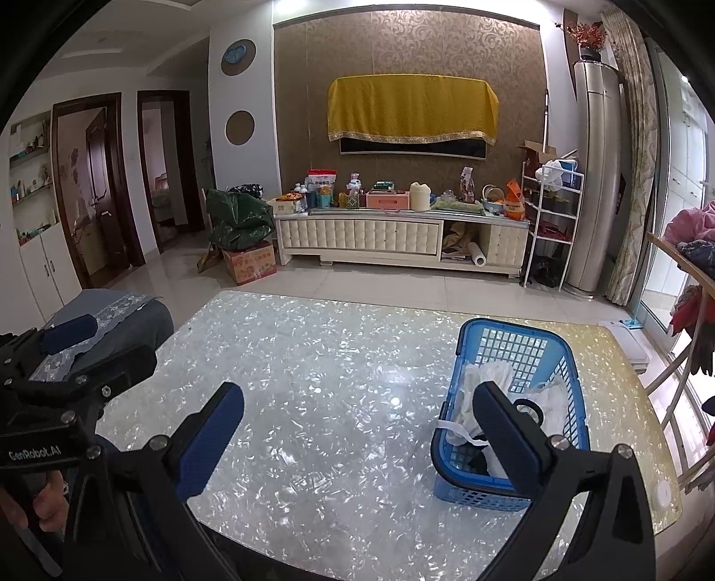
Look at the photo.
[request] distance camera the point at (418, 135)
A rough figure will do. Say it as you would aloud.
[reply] one thousand five hundred eighteen millimetres
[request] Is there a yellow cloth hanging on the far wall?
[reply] Yes, a yellow cloth hangs there, draped over a dark panel.
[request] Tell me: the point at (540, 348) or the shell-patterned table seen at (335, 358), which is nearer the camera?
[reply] the point at (540, 348)
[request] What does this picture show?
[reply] It shows a home living room seen from behind black grippers, over a shiny patterned table that holds a blue basket.
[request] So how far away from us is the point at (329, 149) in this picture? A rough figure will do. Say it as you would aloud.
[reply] one thousand seven hundred fifty millimetres
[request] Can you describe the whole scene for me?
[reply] A table with a shiny, shell-like pattern fills the foreground of a living room, with a plastic basket on it and black gripper arms reaching in from the edges. Behind it, a long low cabinet stands against a brown patterned wall, its top crowded with household items. There are open doorways on the left, and a curtain and glass door on the right.
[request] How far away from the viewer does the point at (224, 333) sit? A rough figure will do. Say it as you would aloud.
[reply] five hundred seventy-eight millimetres
